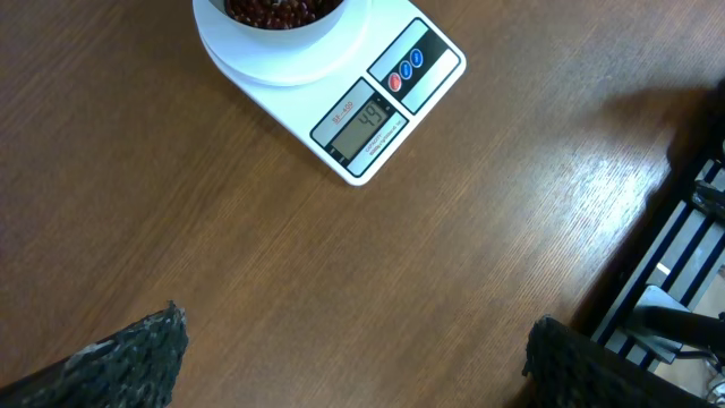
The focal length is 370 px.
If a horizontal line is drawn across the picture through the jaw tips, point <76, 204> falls above it.
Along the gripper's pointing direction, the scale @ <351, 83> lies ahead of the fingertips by 250 mm.
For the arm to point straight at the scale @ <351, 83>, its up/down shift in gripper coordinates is 28 mm up.
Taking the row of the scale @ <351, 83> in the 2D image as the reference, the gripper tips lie below it.
